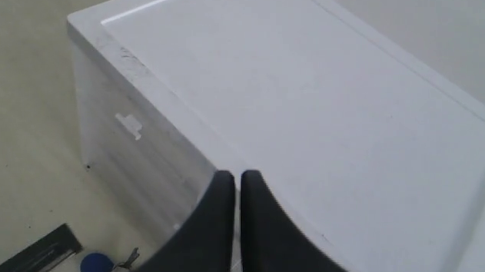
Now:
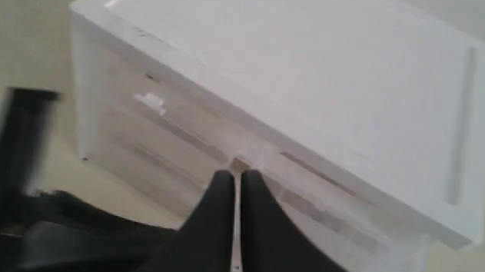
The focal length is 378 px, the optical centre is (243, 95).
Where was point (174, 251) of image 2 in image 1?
on the gripper
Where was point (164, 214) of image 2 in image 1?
hidden
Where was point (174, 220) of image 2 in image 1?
hidden
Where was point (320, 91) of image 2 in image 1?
[354, 122]
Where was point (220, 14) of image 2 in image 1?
[259, 41]
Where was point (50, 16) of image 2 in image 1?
hidden
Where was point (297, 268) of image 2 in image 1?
on the gripper
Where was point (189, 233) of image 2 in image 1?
on the gripper
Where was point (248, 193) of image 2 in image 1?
on the gripper
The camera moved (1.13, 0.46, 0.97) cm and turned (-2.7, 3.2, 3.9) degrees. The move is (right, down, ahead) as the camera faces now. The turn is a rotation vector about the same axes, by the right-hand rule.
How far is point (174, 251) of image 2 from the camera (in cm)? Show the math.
Match in image 1: it moves with the camera, so can't triangulate
Depth by eye ≈ 7.3 cm
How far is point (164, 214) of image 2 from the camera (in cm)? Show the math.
Match in image 1: hidden, so can't triangulate
Depth by eye ≈ 42.5 cm
